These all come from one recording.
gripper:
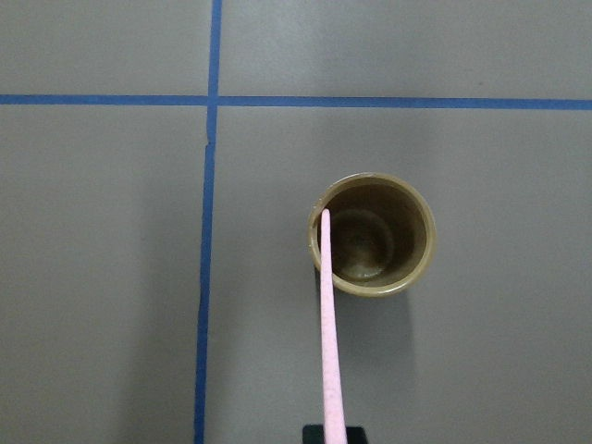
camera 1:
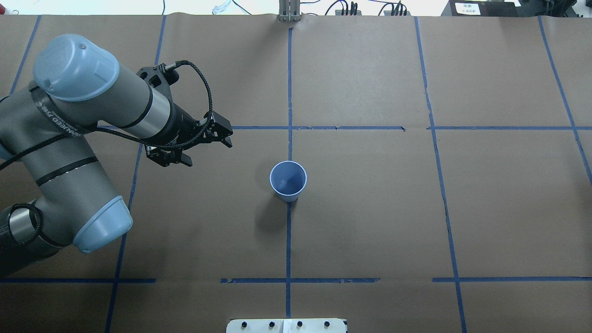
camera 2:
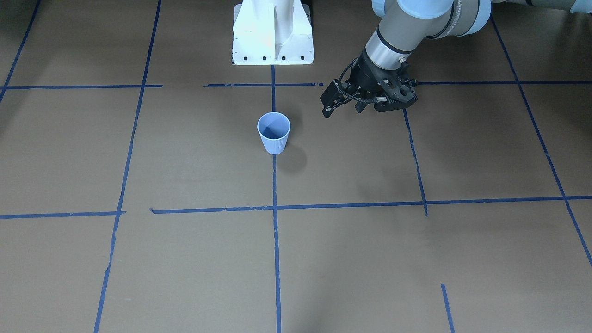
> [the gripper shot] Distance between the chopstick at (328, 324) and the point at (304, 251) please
228 mm
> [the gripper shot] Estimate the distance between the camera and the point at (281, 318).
404 mm
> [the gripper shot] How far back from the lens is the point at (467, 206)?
407 mm
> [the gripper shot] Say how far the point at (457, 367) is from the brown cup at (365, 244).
144 mm
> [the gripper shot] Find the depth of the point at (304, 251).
409 mm
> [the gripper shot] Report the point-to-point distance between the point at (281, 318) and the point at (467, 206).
206 mm
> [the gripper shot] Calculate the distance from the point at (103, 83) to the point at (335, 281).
315 mm
